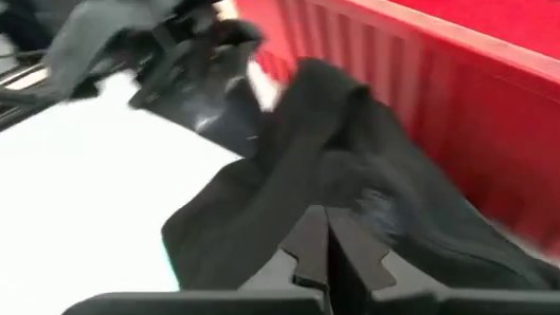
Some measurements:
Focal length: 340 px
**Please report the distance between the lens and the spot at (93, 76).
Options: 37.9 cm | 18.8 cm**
18.8 cm

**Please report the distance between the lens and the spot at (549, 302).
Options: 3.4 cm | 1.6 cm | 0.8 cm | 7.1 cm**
3.4 cm

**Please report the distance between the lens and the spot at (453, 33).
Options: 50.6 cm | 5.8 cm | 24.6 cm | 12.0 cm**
24.6 cm

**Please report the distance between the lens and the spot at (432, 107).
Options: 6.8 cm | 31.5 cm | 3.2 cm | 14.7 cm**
31.5 cm

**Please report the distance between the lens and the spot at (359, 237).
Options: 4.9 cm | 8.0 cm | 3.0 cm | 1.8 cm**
8.0 cm

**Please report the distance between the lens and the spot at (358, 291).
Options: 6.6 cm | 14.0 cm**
6.6 cm

